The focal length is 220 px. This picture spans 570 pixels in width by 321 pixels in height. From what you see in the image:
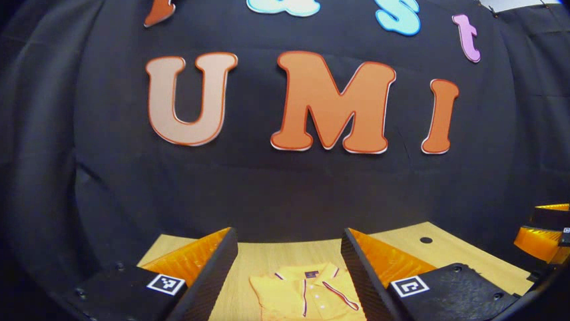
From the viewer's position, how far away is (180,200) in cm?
62.2

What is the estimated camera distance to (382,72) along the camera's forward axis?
557mm

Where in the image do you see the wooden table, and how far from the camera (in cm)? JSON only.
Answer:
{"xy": [264, 254], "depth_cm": 65.3}

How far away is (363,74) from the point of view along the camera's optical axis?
0.556 metres

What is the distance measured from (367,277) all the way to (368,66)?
0.641 m

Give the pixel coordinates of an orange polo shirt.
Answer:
[307, 314]

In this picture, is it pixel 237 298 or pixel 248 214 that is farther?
pixel 248 214

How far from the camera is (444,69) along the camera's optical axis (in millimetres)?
573

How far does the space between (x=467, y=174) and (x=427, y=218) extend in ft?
0.977

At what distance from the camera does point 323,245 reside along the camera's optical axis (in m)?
0.706

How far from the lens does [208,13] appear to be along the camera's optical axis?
0.482 meters

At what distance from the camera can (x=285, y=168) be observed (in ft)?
2.050

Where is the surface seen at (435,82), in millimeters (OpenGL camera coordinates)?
(540, 301, -573)

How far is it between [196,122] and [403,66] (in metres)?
0.686

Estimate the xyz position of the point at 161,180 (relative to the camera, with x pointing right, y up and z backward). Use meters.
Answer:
(-0.393, -0.082, -0.598)

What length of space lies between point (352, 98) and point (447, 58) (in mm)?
503

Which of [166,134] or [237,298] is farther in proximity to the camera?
[166,134]

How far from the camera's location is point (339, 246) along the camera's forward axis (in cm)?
69.4
